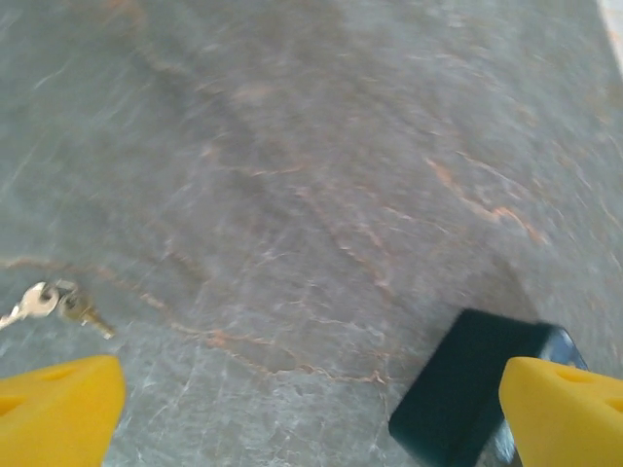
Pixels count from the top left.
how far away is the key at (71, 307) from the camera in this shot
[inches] Close to 7.2 inches.
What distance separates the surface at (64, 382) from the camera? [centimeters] Around 7.6 centimeters.
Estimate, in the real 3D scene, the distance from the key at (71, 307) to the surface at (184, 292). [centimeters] That's roughly 5.4 centimeters.
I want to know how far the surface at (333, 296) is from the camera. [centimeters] Maybe 25.7 centimeters.
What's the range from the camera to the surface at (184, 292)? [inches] Estimated at 8.3 inches.
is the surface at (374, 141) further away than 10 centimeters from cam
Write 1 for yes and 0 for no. 1
